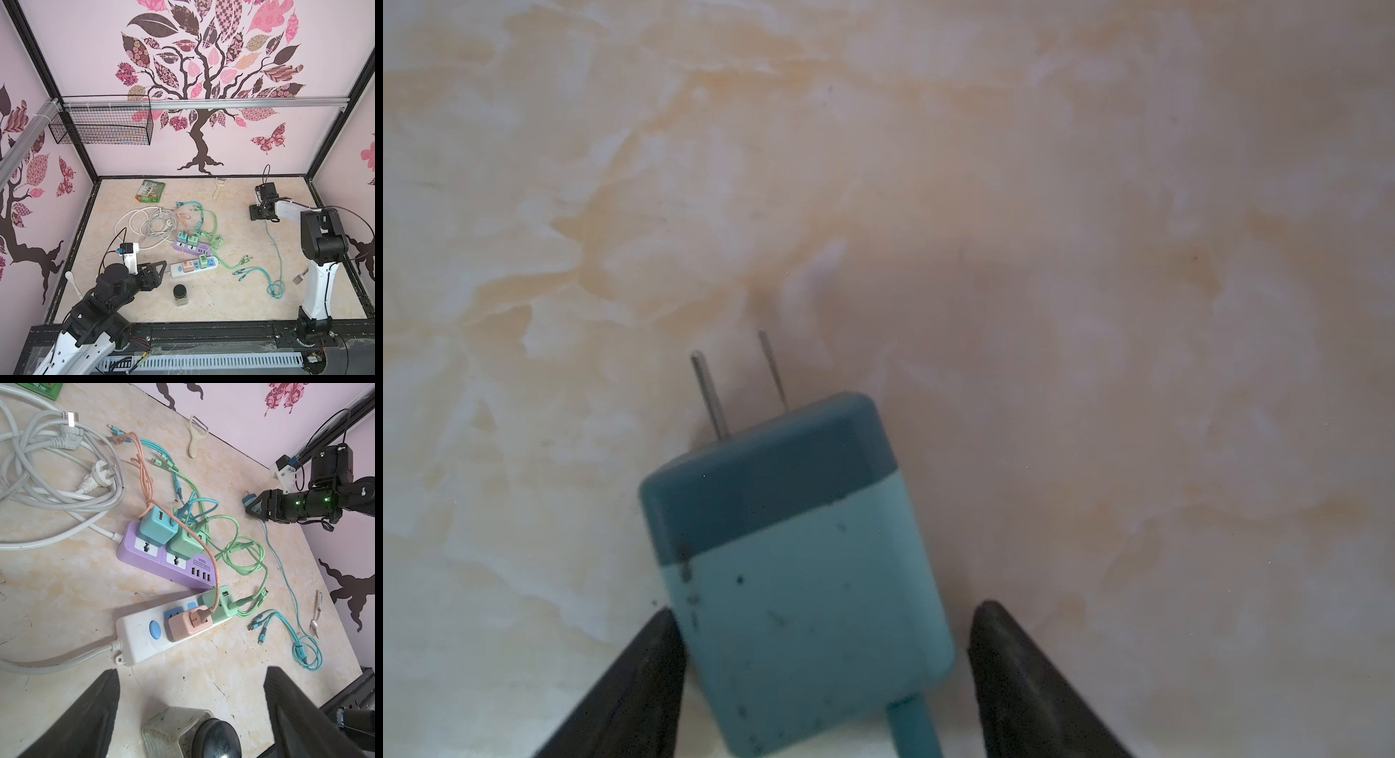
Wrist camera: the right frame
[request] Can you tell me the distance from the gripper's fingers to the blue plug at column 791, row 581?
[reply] 1.1 in
